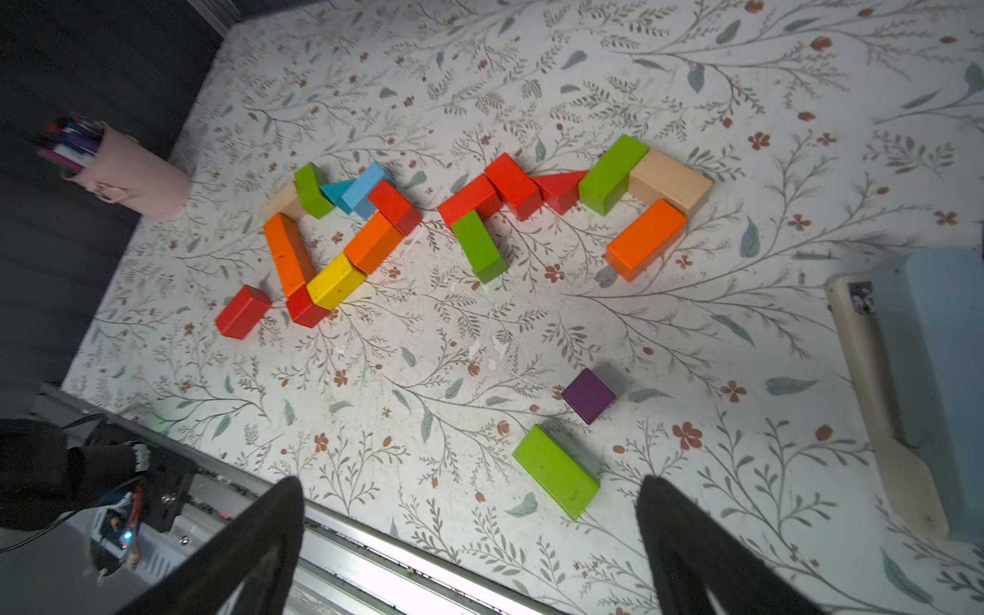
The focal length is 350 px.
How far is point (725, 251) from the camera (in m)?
0.290
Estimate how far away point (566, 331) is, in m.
0.314
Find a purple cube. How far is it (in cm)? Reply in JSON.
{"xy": [589, 395], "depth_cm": 26.5}
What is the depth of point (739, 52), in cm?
33.6
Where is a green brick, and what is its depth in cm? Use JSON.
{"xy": [309, 178], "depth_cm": 44.5}
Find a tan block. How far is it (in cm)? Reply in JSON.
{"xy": [661, 178], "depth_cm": 29.6}
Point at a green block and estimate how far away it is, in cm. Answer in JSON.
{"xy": [555, 470], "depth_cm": 25.7}
